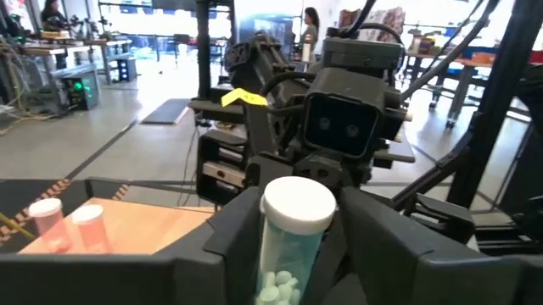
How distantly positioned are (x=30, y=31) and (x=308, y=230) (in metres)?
5.160

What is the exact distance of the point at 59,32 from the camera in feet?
12.973

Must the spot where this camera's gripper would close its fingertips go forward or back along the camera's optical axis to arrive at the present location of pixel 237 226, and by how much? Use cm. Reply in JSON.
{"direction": "back", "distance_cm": 3.7}

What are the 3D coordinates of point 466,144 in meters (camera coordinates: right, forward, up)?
(0.321, 0.454, 0.018)

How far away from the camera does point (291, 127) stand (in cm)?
28.7

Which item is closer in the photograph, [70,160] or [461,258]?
[461,258]

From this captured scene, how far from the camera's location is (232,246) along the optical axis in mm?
67

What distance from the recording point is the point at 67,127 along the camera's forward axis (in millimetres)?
3266

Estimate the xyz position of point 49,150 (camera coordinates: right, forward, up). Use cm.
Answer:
(-223.5, 271.0, 5.0)

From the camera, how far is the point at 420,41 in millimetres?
4855

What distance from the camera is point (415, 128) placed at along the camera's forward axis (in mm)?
4035

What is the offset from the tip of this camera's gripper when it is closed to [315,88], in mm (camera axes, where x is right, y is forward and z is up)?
(16, 63, 61)

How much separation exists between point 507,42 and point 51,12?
17.939 ft

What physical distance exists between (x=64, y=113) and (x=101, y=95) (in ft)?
3.427

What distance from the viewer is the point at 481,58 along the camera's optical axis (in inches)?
154.60

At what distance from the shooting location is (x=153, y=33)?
16.311ft

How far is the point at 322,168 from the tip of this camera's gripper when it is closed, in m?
0.076

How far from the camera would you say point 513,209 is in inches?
81.57

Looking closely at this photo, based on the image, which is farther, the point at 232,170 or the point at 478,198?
the point at 478,198

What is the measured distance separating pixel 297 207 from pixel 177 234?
0.305m

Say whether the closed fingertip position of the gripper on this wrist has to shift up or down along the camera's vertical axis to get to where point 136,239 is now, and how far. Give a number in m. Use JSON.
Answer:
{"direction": "down", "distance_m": 0.087}

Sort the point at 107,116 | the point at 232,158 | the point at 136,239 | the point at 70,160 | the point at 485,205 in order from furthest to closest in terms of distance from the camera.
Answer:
the point at 107,116 > the point at 70,160 > the point at 485,205 > the point at 136,239 > the point at 232,158

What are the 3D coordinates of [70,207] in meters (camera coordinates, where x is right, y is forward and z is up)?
(-1.436, 1.925, -0.373)

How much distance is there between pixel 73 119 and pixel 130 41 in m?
2.070

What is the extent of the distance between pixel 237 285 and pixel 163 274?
4.2cm

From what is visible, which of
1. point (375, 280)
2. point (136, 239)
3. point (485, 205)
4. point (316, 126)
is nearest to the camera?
point (375, 280)

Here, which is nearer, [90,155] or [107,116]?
[90,155]
